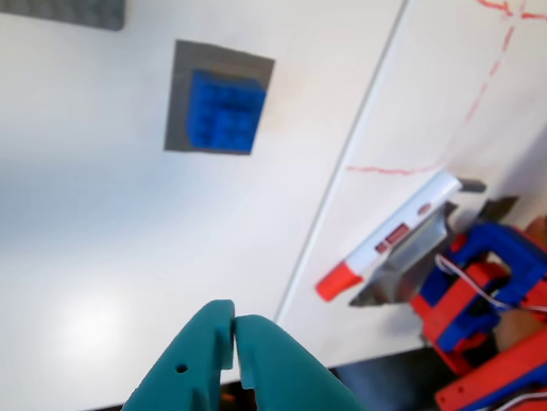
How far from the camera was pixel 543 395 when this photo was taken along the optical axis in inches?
8.83

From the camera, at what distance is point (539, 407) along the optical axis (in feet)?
0.750

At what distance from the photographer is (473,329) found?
0.289 m

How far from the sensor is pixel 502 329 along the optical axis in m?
0.291

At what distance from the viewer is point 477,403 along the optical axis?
265 millimetres
